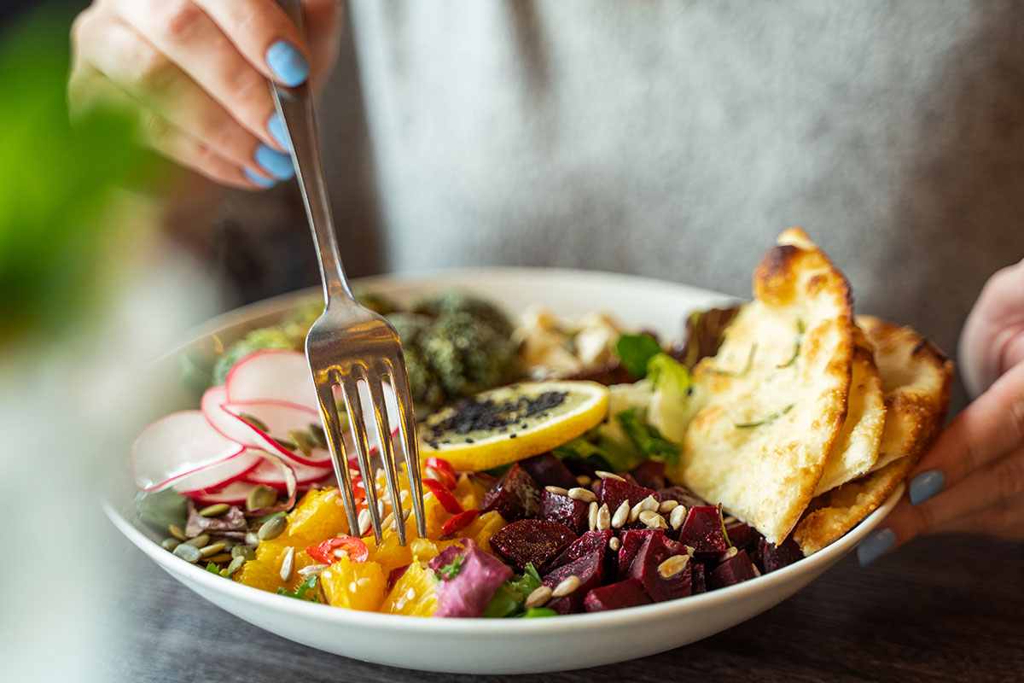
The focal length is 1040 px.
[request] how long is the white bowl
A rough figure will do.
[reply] 8 in.
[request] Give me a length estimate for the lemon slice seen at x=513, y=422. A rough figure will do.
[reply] 3 in.
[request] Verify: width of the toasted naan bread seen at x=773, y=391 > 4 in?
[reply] Nope.
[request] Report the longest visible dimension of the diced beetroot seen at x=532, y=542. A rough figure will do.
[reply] 1 in.
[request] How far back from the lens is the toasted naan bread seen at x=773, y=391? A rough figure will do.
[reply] 14 in.
